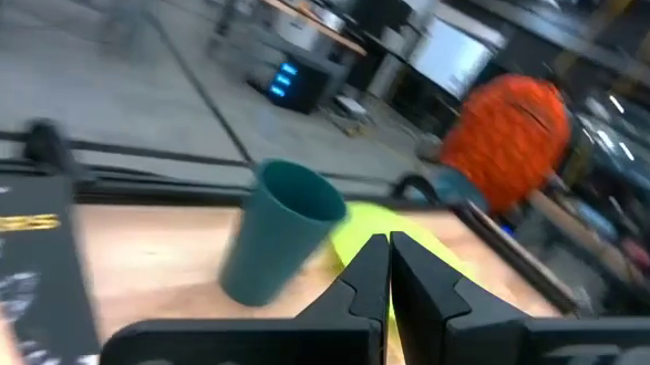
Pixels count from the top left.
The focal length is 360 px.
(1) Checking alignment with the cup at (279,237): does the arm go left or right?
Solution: left
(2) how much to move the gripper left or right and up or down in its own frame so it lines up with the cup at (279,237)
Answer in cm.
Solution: left: 6.4 / down: 6.6
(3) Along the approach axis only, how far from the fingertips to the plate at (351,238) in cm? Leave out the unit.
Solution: 30.4
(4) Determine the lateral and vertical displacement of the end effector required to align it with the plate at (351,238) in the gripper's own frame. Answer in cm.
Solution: left: 1.5 / down: 16.0
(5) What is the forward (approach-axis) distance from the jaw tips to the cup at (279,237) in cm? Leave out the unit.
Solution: 13.0
